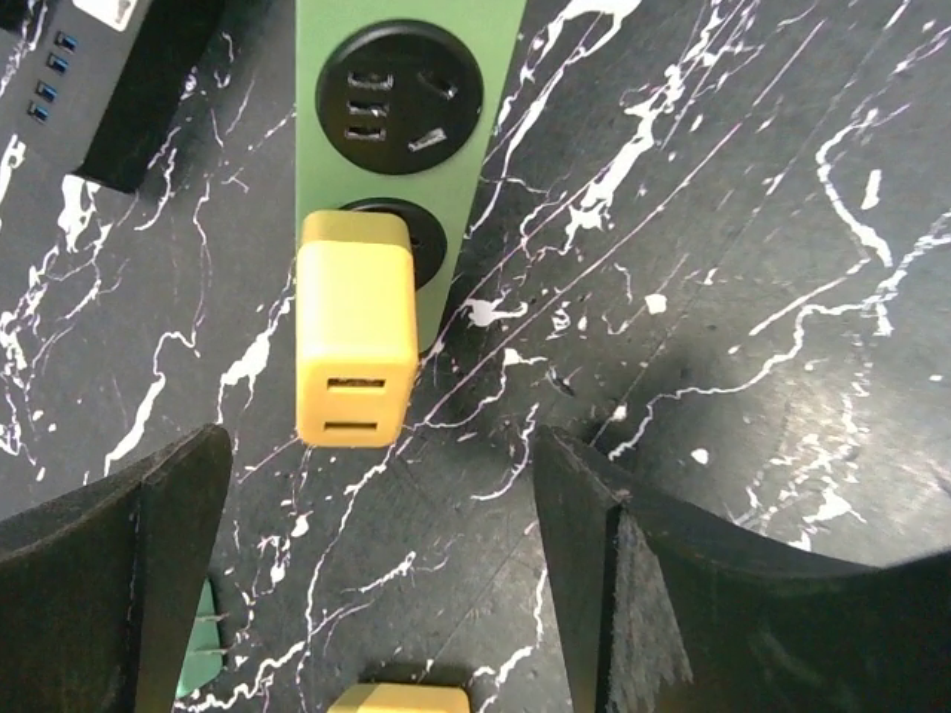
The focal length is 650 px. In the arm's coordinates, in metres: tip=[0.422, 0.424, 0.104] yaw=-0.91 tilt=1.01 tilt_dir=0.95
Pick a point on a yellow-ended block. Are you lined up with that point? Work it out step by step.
Yellow-ended block: pixel (355, 263)
Where the gripper would land, going straight down: (395, 437)
Offset right in the image ≈ -0.002 m
Offset up in the image ≈ 0.040 m
Image right, in the arm's axes = (cos(yaw), sin(yaw)) = (cos(-0.91), sin(-0.91)) = (0.614, -0.790)
Image up, in the arm's axes = (-sin(yaw), cos(yaw)) = (0.790, 0.614)
Move = offset right · image right + offset up · image up = -0.002 · (0.614, -0.790) + 0.040 · (0.790, 0.614) = (0.030, 0.026) m
Target = tip + move = (0.422, 0.424) + (0.030, 0.026) = (0.452, 0.450) m
Distance to move = √(0.030² + 0.026²) = 0.040 m
Lined up (within 0.02 m)? 0.040 ≥ 0.02, so no
